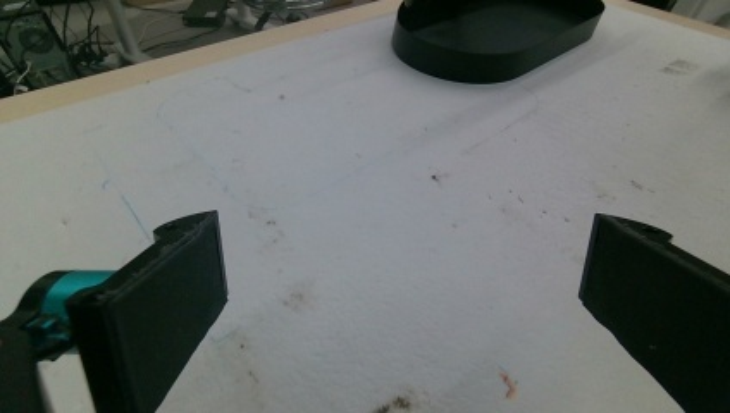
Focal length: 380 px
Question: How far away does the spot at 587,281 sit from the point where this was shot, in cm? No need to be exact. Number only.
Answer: 9

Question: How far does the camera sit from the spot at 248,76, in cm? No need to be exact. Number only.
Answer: 35

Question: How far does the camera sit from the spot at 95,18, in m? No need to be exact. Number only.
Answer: 1.78

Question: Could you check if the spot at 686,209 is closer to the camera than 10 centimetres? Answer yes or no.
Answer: No.

